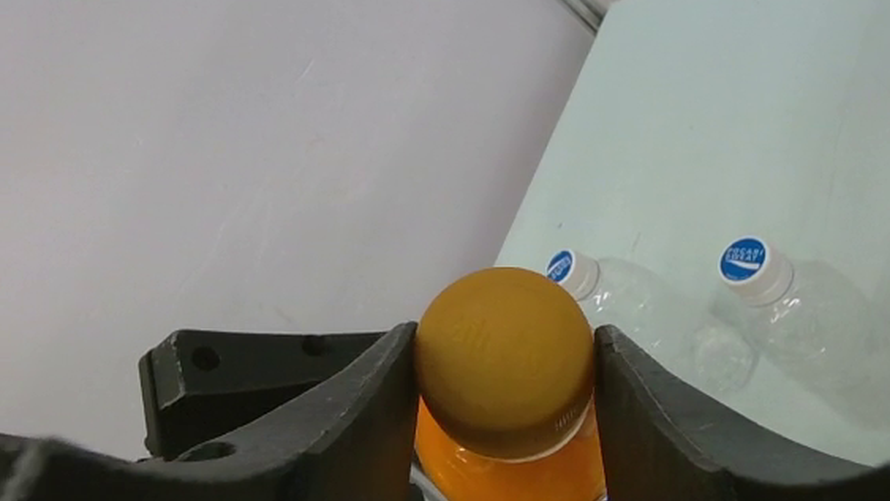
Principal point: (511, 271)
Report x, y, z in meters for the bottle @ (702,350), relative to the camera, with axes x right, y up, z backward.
(0.152, -0.063, -0.492)
